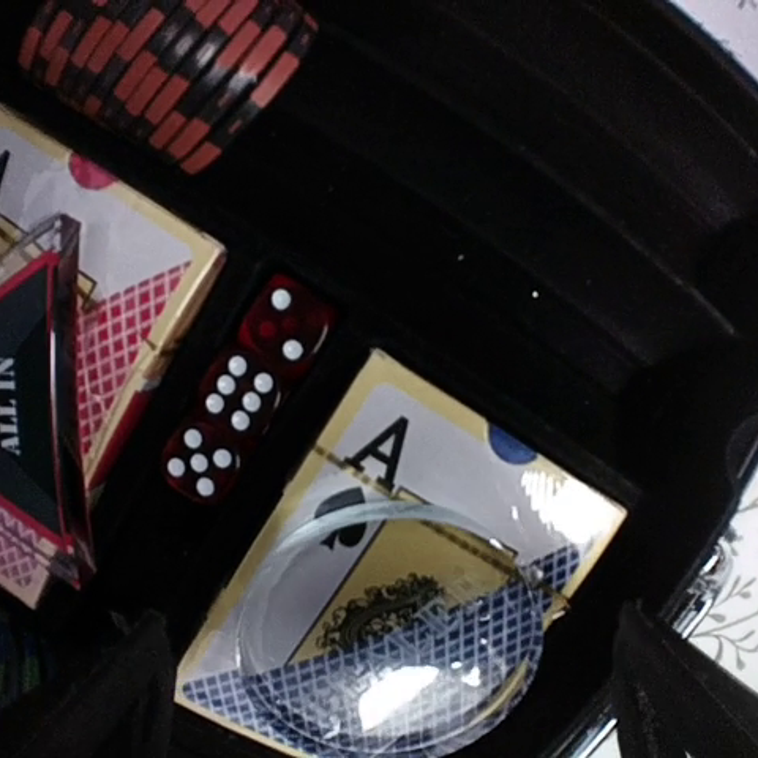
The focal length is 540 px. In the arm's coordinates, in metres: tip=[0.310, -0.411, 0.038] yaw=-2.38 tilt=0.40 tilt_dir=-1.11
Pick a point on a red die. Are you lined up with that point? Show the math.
Red die: pixel (288, 324)
Where the gripper would land: (388, 630)
Error right in the image ≈ -0.018 m
Error up in the image ≈ 0.060 m
Image right, in the arm's axes = (cos(yaw), sin(yaw)) = (cos(-2.38), sin(-2.38)) = (-0.724, -0.690)
Image up, in the arm's axes = (-sin(yaw), cos(yaw)) = (0.690, -0.724)
Move = error right × image right + error up × image up = -0.018 × (-0.724, -0.690) + 0.060 × (0.690, -0.724) = (0.054, -0.031) m
New position = tip + move = (0.310, -0.411) + (0.054, -0.031) = (0.364, -0.442) m
Length of the move = √(0.054² + (-0.031)²) = 0.062 m
Lined up (within 0.02 m)? 0.062 ≥ 0.02, so no
